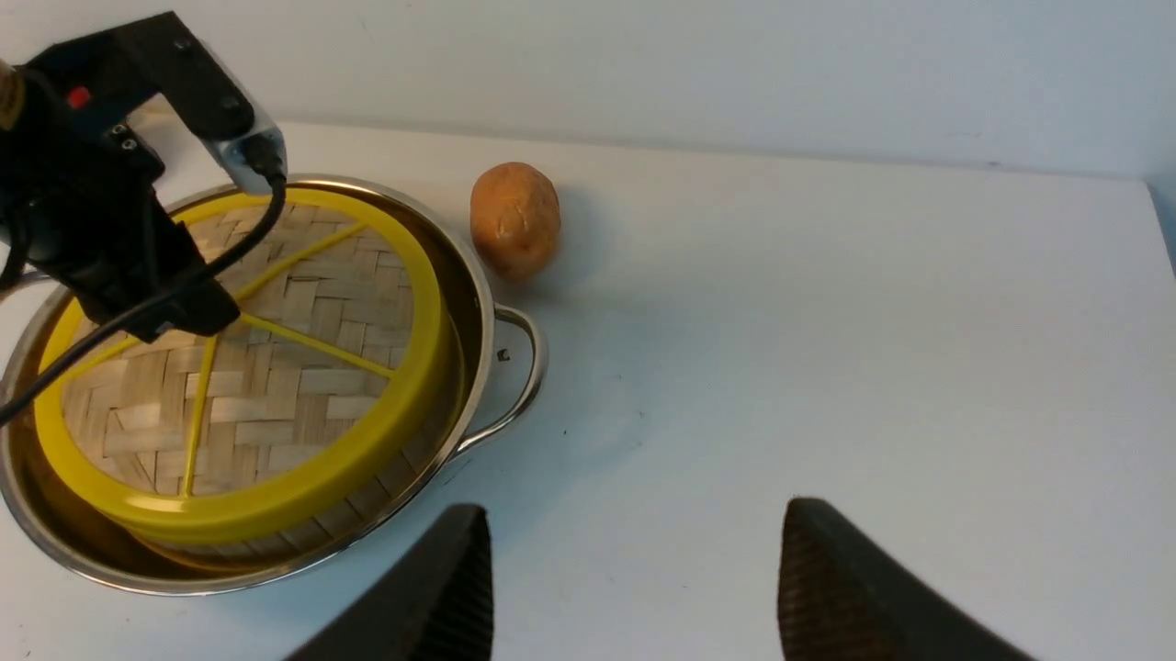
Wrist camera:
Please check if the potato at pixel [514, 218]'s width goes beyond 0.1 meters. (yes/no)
no
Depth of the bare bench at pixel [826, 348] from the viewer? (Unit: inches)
It's roughly 21.5 inches from the lens.
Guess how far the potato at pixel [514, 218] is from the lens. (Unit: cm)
The camera is 54.1 centimeters from the potato at pixel [514, 218].
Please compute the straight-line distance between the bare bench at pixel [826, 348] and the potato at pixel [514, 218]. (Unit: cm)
Roughly 22.0 centimeters.
